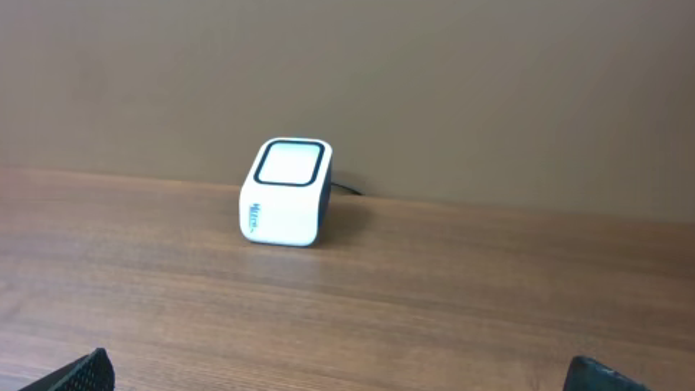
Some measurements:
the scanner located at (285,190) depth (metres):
0.504
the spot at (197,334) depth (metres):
0.379
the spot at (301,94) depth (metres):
0.608
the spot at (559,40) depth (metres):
0.526
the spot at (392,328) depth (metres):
0.388
